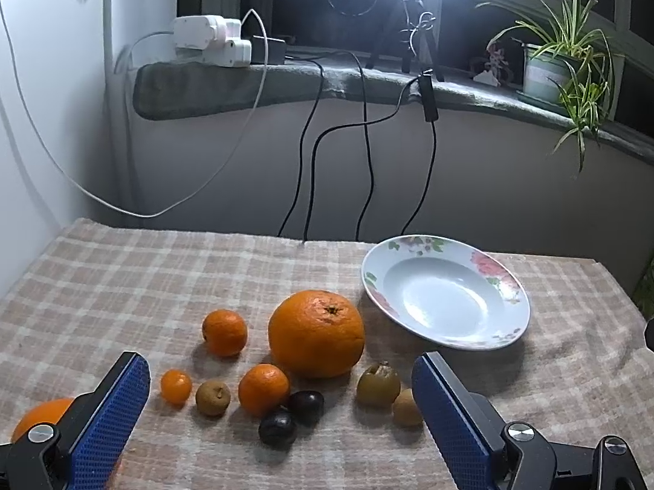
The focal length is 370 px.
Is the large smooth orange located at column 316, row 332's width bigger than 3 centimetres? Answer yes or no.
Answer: Yes
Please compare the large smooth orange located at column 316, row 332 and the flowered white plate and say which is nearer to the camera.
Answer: The large smooth orange
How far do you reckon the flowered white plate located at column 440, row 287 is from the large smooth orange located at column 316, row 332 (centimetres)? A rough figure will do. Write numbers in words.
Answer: Nineteen centimetres
